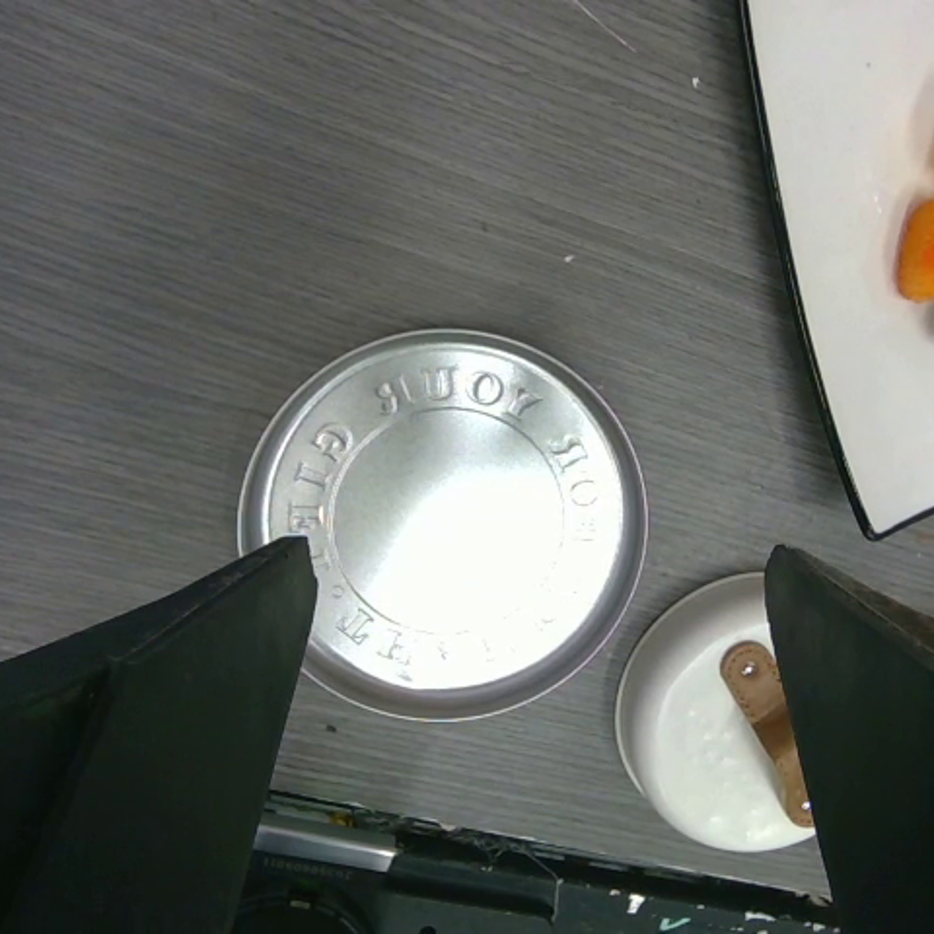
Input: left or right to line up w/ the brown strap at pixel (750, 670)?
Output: Right, no doubt.
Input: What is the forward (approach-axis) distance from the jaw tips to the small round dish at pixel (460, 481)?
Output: 8.6 centimeters ahead.
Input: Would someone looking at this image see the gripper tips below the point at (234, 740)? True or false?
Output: False.
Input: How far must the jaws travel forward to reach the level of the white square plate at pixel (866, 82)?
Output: The white square plate at pixel (866, 82): 18.1 centimeters.
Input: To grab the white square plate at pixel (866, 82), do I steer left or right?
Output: Right.
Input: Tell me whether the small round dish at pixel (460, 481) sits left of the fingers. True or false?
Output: true
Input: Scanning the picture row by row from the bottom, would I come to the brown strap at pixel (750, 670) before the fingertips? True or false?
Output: True.
